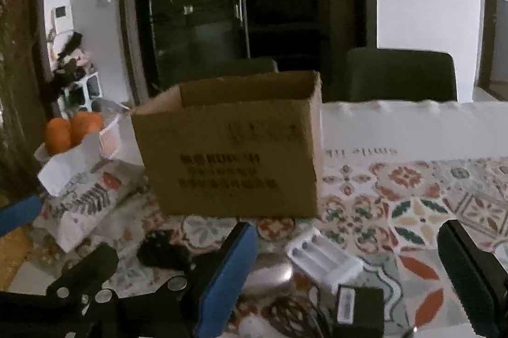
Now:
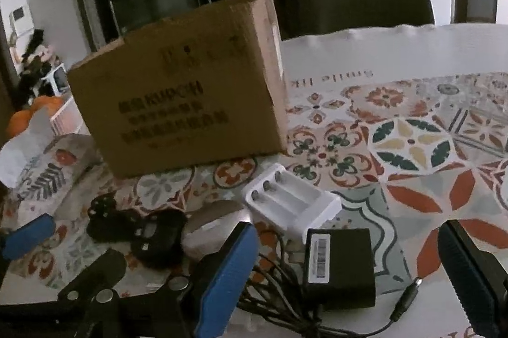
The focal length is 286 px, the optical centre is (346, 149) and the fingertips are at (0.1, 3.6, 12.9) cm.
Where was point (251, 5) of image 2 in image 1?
[309, 102]
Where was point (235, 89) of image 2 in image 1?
[287, 165]
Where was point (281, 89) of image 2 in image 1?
[321, 163]
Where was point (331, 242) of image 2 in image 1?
[355, 294]
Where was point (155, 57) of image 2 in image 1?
[222, 127]
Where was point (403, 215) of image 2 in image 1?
[409, 279]
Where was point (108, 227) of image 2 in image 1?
[158, 255]
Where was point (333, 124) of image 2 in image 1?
[360, 198]
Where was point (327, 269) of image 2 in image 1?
[351, 313]
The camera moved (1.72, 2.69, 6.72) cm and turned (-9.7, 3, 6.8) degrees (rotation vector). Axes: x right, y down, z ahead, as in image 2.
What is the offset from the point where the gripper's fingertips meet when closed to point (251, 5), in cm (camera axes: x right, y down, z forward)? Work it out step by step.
Match in image 1: (309, 102)
Lens distortion: too large to triangulate
Depth ≈ 19.3 cm
Right of the camera ≈ -7.4 cm
Down from the camera ≈ -11.2 cm
From the fingertips = (right, down, depth) - fingertips = (-7.4, -11.2, 19.3) - (0.1, 3.6, 12.9) = (-7.5, -14.8, 6.4) cm
Between the fingers? no
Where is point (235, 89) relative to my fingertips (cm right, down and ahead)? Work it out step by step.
Match in image 1: (287, 165)
Lens distortion: too large to triangulate
Depth ≈ 23.0 cm
Right of the camera ≈ -9.6 cm
Down from the camera ≈ -5.2 cm
From the fingertips = (right, down, depth) - fingertips = (-9.6, -5.2, 23.0) - (0.1, 3.6, 12.9) = (-9.7, -8.8, 10.1) cm
Between the fingers? no
